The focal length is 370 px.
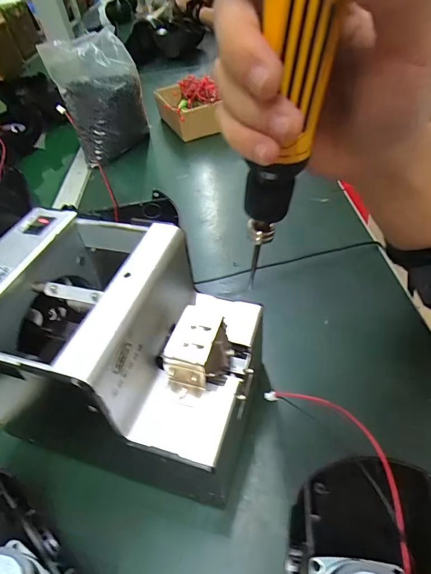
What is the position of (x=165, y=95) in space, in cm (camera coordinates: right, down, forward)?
(-10.0, -38.8, 73.9)

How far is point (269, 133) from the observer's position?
0.507ft

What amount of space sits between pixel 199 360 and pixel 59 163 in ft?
2.66

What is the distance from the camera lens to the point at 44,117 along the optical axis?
0.85 metres

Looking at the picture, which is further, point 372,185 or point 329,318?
point 329,318

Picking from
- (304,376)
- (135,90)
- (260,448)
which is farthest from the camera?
(135,90)

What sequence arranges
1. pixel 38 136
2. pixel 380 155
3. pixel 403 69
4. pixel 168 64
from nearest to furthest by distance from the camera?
pixel 403 69
pixel 380 155
pixel 38 136
pixel 168 64

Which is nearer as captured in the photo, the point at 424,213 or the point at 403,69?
the point at 403,69

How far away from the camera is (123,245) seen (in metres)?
0.27

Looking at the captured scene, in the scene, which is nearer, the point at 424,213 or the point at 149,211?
the point at 424,213

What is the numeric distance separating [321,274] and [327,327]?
0.07 metres

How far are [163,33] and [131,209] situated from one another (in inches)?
45.56

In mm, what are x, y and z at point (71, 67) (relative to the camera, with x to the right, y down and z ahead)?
(-242, -371, 616)

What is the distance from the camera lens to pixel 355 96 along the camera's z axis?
16.7 centimetres

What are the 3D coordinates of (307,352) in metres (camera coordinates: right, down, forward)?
(0.086, 0.062, 0.345)

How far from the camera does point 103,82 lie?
0.61 metres

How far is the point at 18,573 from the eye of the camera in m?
0.20

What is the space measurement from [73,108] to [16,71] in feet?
4.57

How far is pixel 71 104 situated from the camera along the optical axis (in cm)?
63.5

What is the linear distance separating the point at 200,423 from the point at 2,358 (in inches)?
4.60

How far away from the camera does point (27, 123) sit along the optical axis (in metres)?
0.82

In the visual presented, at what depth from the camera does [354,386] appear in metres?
0.32

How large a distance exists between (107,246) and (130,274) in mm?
73
